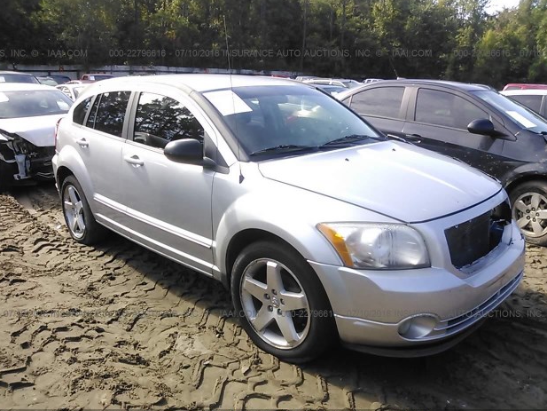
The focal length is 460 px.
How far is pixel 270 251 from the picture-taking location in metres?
2.80

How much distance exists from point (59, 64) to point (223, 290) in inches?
1458

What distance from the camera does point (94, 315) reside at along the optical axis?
3.55 meters

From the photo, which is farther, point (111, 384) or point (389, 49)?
point (389, 49)

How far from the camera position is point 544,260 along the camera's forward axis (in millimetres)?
4606

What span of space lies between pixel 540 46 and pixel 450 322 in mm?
52162

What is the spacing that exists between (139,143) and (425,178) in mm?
2268

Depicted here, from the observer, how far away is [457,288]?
2.51m

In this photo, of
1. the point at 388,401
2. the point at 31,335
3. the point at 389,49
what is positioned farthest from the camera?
the point at 389,49

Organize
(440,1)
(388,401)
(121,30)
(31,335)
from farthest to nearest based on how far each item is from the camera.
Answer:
(440,1)
(121,30)
(31,335)
(388,401)

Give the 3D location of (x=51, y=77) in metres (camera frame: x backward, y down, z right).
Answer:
(-23.84, -6.54, -11.36)

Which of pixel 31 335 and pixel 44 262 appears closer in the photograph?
pixel 31 335

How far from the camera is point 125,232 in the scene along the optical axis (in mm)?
4112

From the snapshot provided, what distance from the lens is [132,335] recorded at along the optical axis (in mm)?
3288

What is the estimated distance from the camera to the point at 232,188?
120 inches

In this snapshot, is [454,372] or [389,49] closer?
[454,372]

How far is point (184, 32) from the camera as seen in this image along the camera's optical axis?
41.9 meters

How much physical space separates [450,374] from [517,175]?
9.94ft

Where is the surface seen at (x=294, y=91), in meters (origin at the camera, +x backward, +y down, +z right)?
(-3.99, -0.98, 0.18)

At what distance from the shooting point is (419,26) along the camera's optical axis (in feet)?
179

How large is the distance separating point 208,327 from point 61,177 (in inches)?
108

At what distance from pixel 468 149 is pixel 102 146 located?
3943 mm

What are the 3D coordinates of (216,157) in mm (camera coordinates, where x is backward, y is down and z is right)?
(-3210, -331, -392)
